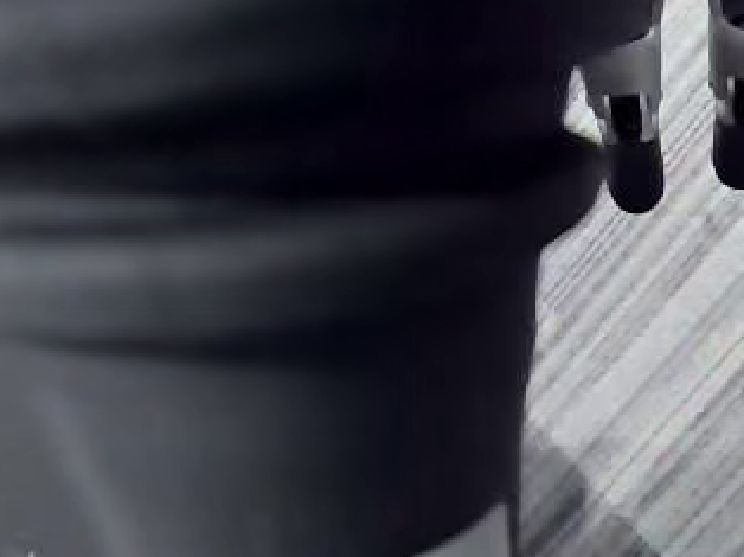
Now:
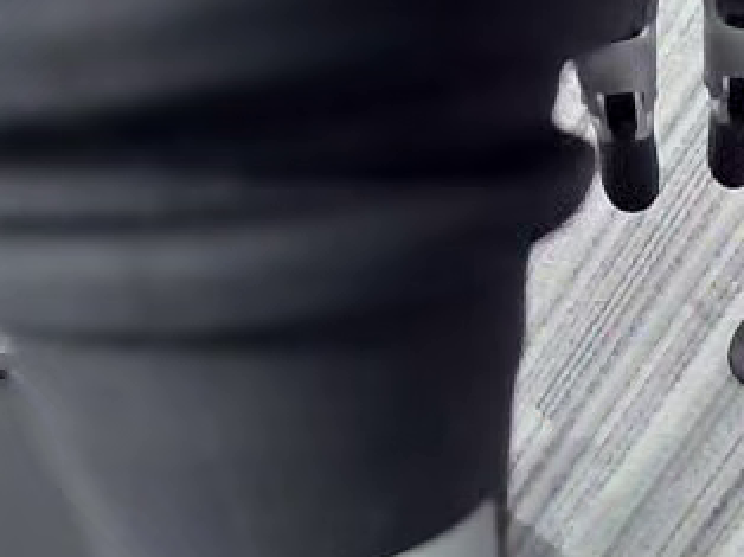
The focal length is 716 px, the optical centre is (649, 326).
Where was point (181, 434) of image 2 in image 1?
on the gripper
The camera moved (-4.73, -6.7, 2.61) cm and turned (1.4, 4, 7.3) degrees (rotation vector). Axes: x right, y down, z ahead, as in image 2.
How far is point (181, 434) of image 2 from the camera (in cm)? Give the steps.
In image 1: it moves with the camera, so can't triangulate
Estimated depth ≈ 5.3 cm
